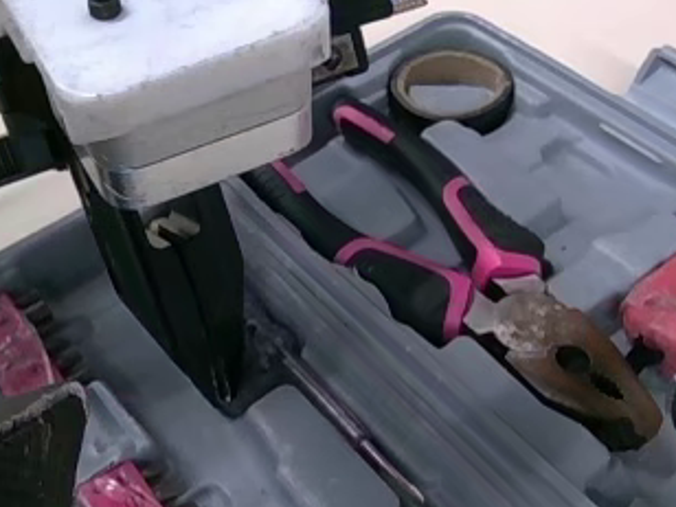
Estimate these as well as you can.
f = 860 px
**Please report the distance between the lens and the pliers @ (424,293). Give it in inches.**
Roughly 9.7 inches from the viewpoint.

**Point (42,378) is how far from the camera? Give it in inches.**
It's about 9.4 inches away.

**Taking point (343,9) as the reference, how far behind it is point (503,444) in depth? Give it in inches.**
Around 1.8 inches deeper.

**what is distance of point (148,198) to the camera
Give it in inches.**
Maybe 6.0 inches.

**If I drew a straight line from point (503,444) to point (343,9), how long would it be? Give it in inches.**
Roughly 4.4 inches in a straight line.

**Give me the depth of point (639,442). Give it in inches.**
Roughly 8.4 inches.

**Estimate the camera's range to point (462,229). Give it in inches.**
Looks like 10.3 inches.

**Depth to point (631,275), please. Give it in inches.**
Close to 9.8 inches.

